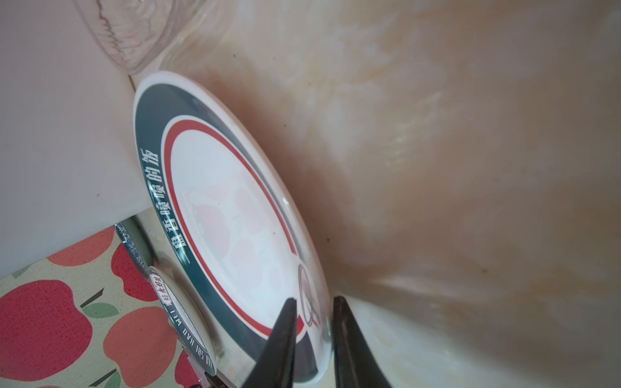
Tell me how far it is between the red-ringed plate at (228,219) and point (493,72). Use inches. 5.3 inches
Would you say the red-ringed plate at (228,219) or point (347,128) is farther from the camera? the red-ringed plate at (228,219)
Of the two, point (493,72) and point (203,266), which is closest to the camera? point (493,72)
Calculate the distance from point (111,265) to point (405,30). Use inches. 29.8 inches
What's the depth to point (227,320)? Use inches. 7.9 inches
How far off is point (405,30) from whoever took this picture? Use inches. 2.1 inches
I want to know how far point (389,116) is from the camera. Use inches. 2.4 inches
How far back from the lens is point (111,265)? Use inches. 21.4 inches
